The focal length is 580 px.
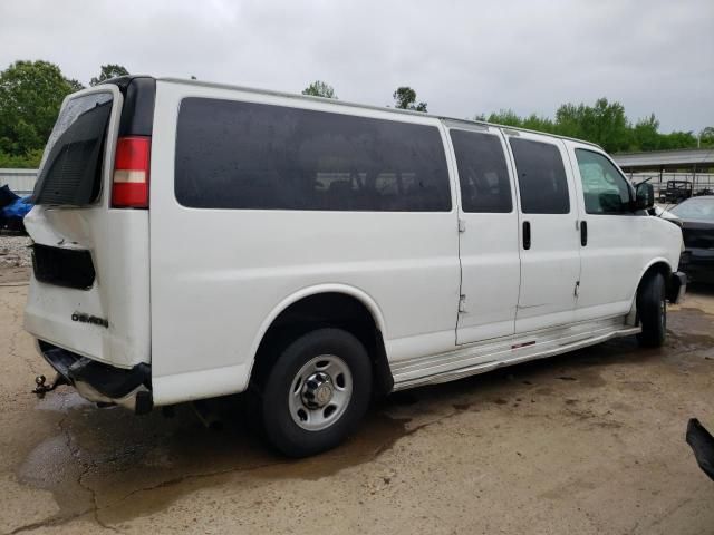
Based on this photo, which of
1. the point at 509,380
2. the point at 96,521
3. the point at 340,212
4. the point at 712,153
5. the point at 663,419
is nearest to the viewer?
the point at 96,521

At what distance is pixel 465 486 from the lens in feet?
10.5

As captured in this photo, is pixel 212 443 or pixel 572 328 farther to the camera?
pixel 572 328

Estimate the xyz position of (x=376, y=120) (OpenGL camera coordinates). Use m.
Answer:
(0.13, 0.95, -3.75)

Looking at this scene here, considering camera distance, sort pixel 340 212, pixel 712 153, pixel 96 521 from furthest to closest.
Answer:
pixel 712 153, pixel 340 212, pixel 96 521

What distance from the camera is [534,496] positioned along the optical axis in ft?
10.2

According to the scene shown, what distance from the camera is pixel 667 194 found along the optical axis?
33281mm

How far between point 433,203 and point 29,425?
3.17m

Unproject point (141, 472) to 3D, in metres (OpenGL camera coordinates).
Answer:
(-1.25, -1.19, -3.35)

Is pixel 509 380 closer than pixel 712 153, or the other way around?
pixel 509 380

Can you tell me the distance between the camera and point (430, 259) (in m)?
3.89

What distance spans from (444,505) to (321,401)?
0.93 meters

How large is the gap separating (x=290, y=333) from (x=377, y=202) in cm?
99

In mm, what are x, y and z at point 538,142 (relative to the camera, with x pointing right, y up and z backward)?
(1532, 1060, -4875)

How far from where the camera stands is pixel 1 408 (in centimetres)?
427

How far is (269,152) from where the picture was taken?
322 cm

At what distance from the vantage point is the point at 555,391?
4824 millimetres

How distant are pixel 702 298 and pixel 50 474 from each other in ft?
31.1

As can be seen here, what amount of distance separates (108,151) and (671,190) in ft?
119

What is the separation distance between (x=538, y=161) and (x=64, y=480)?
13.4ft

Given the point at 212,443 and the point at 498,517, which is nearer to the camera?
the point at 498,517

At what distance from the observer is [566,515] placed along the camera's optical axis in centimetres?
294

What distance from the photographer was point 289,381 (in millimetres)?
3299
